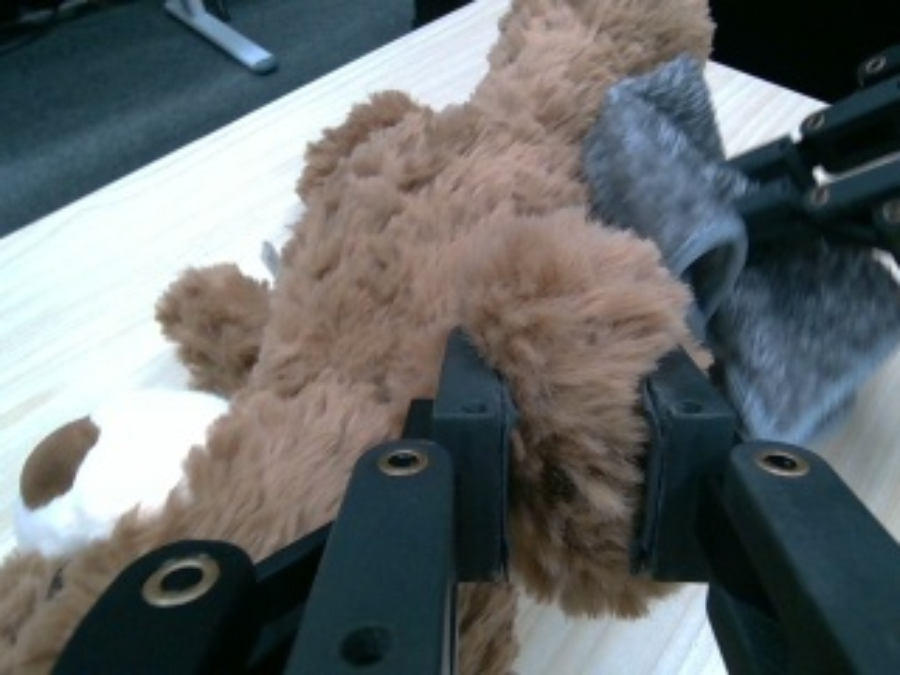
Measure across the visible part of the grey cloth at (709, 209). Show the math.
Real size: about 12.6 cm
Edge pixels: (617, 85), (851, 398)
Size in the image = sqrt((851 - 617)^2 + (398 - 85)^2) = 391 px
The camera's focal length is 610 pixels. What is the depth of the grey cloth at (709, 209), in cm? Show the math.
Distance = focal length * real size / size in the image = 610 * 12.6 / 391 = 19.7 cm
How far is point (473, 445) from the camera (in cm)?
8.1
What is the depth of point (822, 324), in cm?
19.6
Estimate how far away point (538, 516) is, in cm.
9.0
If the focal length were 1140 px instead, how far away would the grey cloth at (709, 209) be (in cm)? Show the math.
Distance = focal length * real size / size in the image = 1140 * 12.6 / 391 = 36.7 cm
